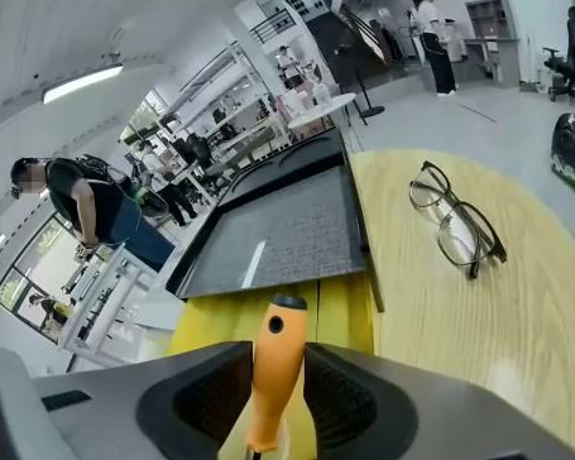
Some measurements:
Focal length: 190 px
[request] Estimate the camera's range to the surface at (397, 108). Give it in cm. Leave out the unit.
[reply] 245.9
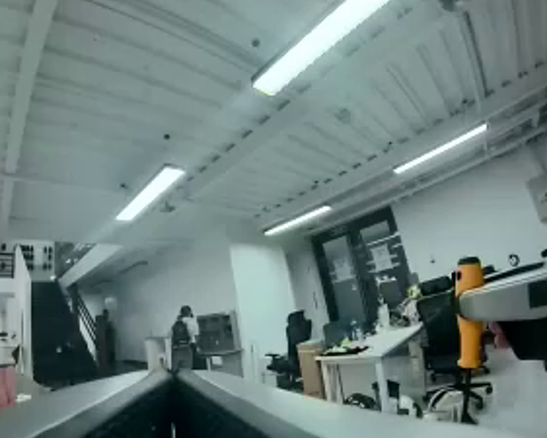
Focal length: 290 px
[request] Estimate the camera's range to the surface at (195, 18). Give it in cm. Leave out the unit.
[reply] 159.0
